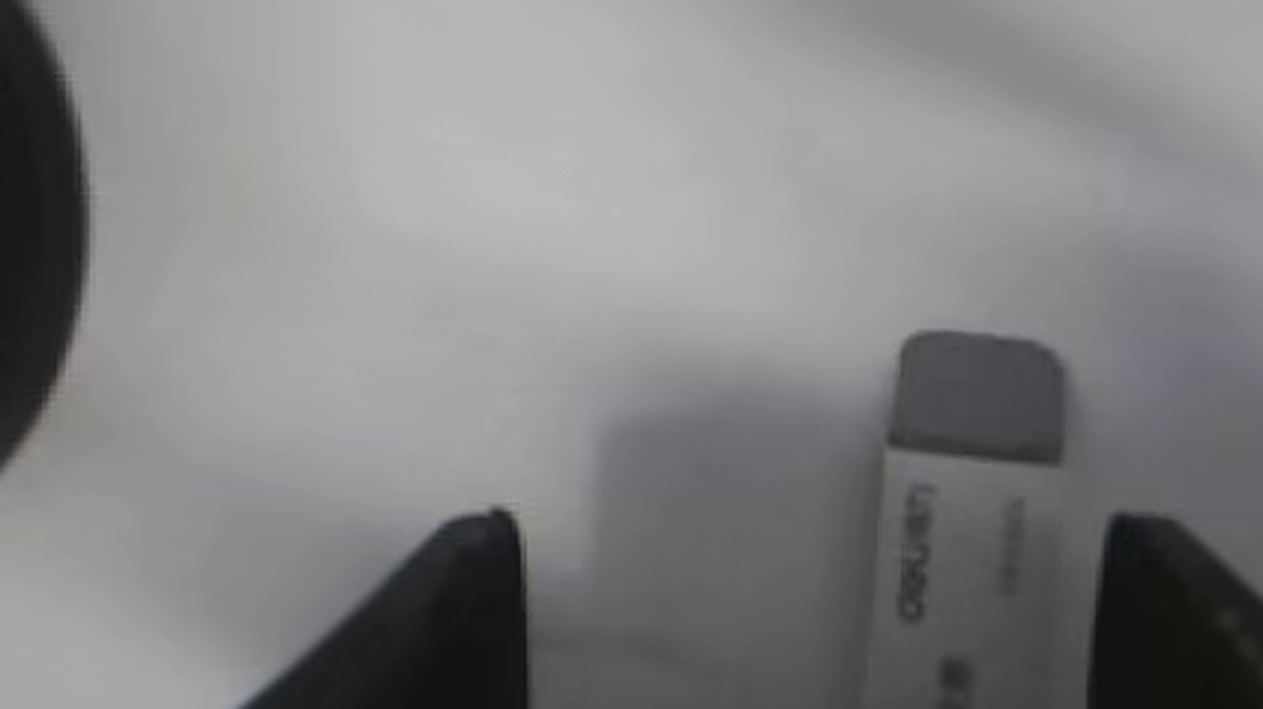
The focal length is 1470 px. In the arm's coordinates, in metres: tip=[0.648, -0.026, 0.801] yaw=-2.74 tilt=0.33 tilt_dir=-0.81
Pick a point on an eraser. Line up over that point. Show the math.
Eraser: pixel (968, 671)
Going straight down, the gripper lands at: (821, 552)
Offset right in the picture ≈ 0.013 m
Offset up in the picture ≈ -0.008 m
Picture right, in the arm's axes = (cos(yaw), sin(yaw)) = (cos(-2.74), sin(-2.74)) = (-0.920, -0.391)
Picture up, in the arm's axes = (-sin(yaw), cos(yaw)) = (0.391, -0.920)
Move = offset right * picture right + offset up * picture up = 0.013 * (-0.920, -0.391) + (-0.008) * (0.391, -0.920) = (-0.015, 0.002) m
Goal = tip + move = (0.648, -0.026) + (-0.015, 0.002) = (0.633, -0.024) m
Distance to move = sqrt((-0.015)^2 + 0.002^2) = 0.015 m
Already lined up (within 0.02 m)? 0.015 < 0.02, so yes
